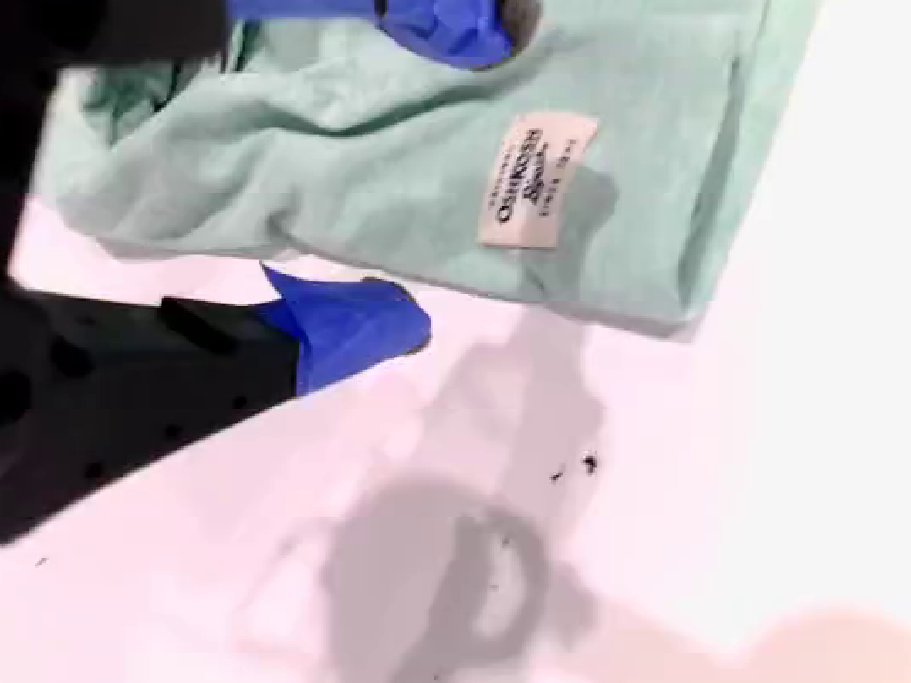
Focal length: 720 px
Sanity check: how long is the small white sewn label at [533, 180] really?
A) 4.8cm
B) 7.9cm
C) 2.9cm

C

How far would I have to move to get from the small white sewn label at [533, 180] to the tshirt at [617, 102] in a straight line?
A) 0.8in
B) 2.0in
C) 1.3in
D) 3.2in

A

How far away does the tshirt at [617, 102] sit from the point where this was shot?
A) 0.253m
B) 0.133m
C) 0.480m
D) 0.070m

B

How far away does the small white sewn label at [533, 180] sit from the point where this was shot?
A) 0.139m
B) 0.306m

A

